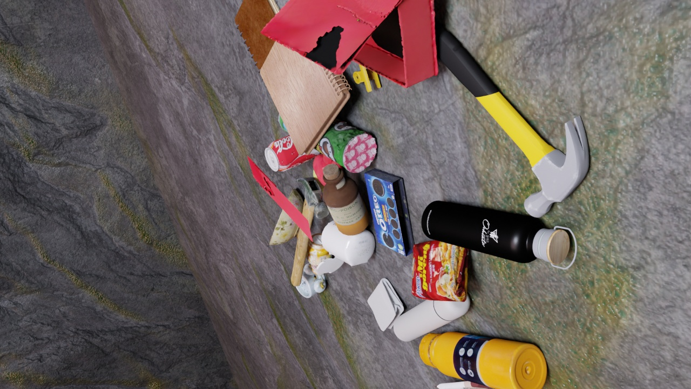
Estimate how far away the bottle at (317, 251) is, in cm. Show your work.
Edge pixels: (317, 233), (320, 274)
Physical size across the view ≈ 9.7 cm
Apparent size = sqrt((320 - 317)^2 + (274 - 233)^2) = 41 px
Focal length ≈ 500 px
Distance = focal length * physical size / apparent size = 500 * 9.7 / 41 = 118.3 cm
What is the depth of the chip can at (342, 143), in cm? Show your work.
Edge pixels: (326, 130), (373, 160)
Physical size across the view ≈ 10.3 cm
Apparent size = sqrt((373 - 326)^2 + (160 - 130)^2) = 56 px
Distance = focal length * physical size / apparent size = 500 * 10.3 / 56 = 92.0 cm
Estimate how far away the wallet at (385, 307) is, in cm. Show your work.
Edge pixels: (384, 278), (381, 330)
Physical size across the view ≈ 11.2 cm
Apparent size = sqrt((384 - 381)^2 + (330 - 278)^2) = 52 px
Distance = focal length * physical size / apparent size = 500 * 11.2 / 52 = 107.7 cm
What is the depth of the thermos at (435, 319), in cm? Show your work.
Edge pixels: (393, 332), (469, 296)
Physical size across the view ≈ 15.1 cm
Apparent size = sqrt((469 - 393)^2 + (332 - 296)^2) = 84 px
Distance = focal length * physical size / apparent size = 500 * 15.1 / 84 = 89.9 cm
